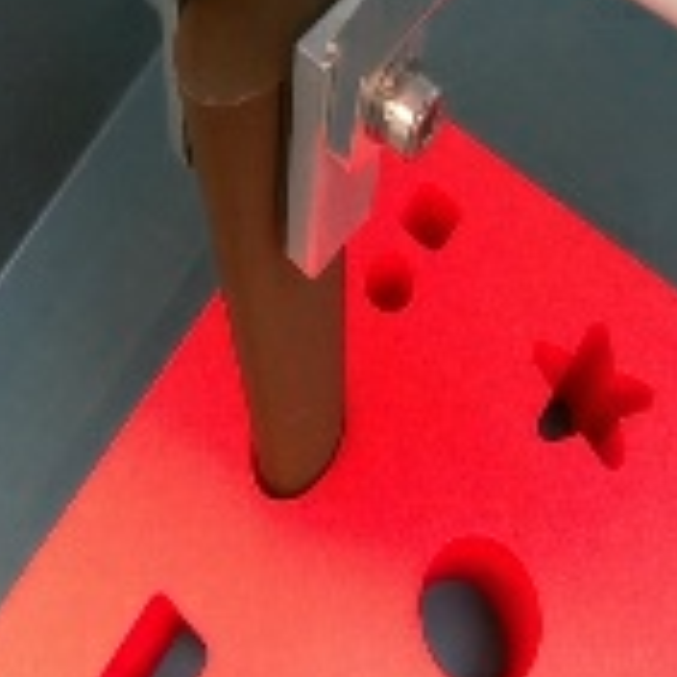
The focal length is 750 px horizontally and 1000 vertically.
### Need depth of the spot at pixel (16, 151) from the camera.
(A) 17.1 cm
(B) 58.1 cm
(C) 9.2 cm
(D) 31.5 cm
(D)

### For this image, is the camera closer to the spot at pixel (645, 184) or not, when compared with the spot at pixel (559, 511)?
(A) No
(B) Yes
(A)

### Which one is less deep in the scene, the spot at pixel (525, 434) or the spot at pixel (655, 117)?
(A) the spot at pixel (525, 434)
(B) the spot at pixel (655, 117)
(A)

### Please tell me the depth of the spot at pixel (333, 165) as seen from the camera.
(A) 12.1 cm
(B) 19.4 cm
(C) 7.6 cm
(A)

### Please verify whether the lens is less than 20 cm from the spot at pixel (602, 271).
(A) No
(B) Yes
(A)

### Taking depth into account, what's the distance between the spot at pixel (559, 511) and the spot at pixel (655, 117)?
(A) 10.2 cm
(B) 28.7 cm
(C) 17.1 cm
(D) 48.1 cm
(C)

